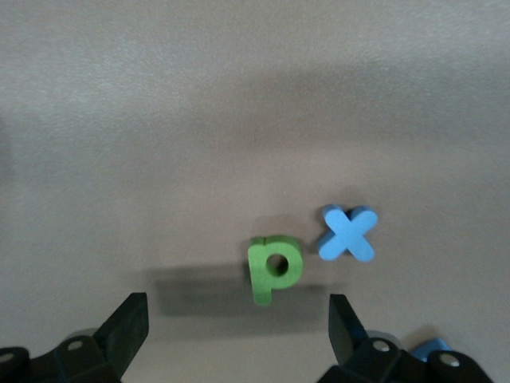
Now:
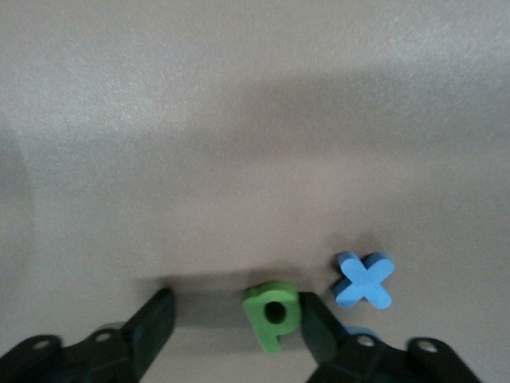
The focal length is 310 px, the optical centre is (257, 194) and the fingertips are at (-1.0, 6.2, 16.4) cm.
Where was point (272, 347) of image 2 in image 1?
[264, 298]
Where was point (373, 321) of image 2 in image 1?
[354, 275]
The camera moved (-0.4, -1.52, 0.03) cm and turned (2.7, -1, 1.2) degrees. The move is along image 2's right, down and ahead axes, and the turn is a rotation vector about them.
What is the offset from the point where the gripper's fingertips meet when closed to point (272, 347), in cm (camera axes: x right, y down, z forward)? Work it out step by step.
Match in image 1: (264, 298)
Lens distortion: small
With the camera's turn undone = (264, 298) rotated by (-2.7, 1, -1.2) degrees = (272, 314)
Shift in y = 314 − 347 = -33 px
Pixels from centre = 314 − 194 = 120 px
Depth = (focal length × move down − pixels from centre × move ahead) / shift = (310 × (-1.52) − 120 × 0.03) / (-33) = (-471.2 − 3.6) / (-33) = -474.8 / (-33) = 14.4 cm
Right of the camera = (x − centre x) × depth / focal length = (272 − 257) × 14.4 / 310 = 0.7 cm
Down from the camera = (y − centre y) × depth / focal length = (347 − 194) × 14.4 / 310 = 7.1 cm
From the fingertips = (right, down, depth) − fingertips = (0.7, 7.1, 14.4) − (-1.0, 6.2, 16.4) = (1.7, 0.9, -2.0) cm
Between the fingers? yes
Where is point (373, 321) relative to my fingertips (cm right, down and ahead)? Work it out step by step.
Match in image 1: (354, 275)
Lens distortion: small
With the camera's turn undone = (354, 275) rotated by (-2.7, 1, -1.2) degrees = (363, 289)
Shift in y = 289 − 321 = -32 px
Pixels from centre = 289 − 194 = 95 px
Depth = (focal length × move down − pixels from centre × move ahead) / shift = (310 × (-1.52) − 95 × 0.03) / (-32) = (-471.2 − 2.85) / (-32) = -474.05 / (-32) = 14.8 cm
Right of the camera = (x − centre x) × depth / focal length = (373 − 257) × 14.8 / 310 = 5.5 cm
Down from the camera = (y − centre y) × depth / focal length = (321 − 194) × 14.8 / 310 = 6.1 cm
From the fingertips = (right, down, depth) − fingertips = (5.5, 6.1, 14.8) − (-1.0, 6.2, 16.4) = (6.5, -0.1, -1.6) cm
Between the fingers? no
